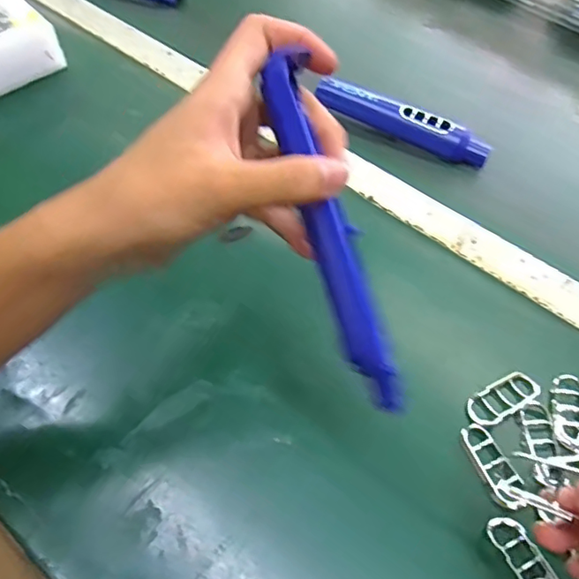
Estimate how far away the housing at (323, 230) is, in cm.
26.0
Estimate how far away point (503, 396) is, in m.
0.355
